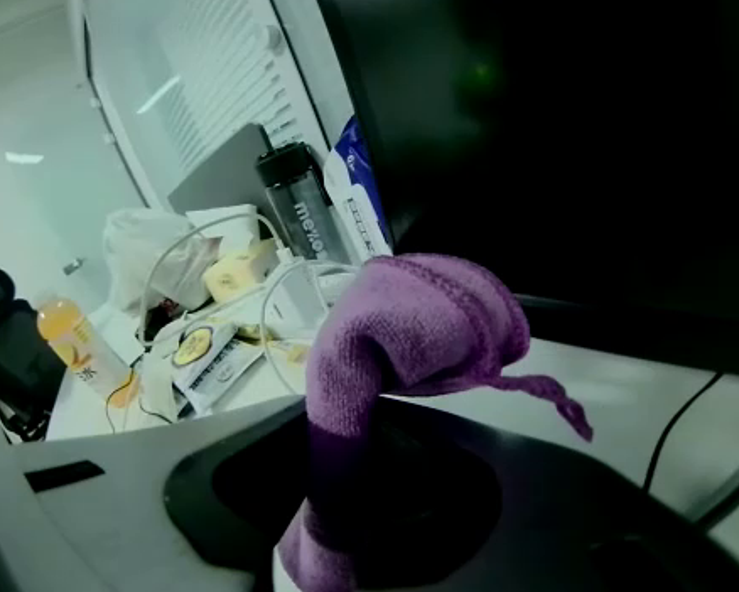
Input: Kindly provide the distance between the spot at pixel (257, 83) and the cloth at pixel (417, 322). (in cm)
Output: roughly 38.8 cm
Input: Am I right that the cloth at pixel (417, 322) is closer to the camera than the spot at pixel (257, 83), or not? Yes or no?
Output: yes
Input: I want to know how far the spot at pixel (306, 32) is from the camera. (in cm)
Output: About 18.6 cm from the camera.
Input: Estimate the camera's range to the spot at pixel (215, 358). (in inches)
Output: Somewhere near 10.1 in.
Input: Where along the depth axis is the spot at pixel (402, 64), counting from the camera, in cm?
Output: It's roughly 6.0 cm from the lens.
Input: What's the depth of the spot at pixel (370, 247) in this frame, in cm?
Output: That's 26.2 cm.
